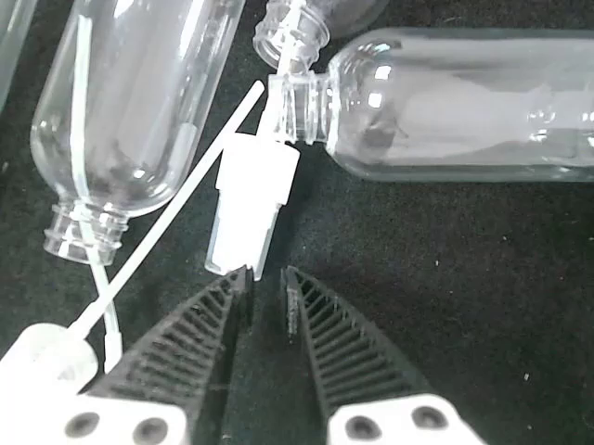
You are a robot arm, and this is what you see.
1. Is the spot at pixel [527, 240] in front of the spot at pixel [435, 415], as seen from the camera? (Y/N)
N
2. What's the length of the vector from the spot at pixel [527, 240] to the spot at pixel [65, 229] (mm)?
140
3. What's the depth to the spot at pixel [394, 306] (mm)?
135
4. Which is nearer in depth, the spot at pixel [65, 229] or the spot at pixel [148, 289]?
spot at pixel [65, 229]
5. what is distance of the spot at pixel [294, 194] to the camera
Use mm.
138
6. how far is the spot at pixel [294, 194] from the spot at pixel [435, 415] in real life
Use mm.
79
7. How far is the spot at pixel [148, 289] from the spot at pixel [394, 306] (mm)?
79
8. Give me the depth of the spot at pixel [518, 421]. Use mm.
132
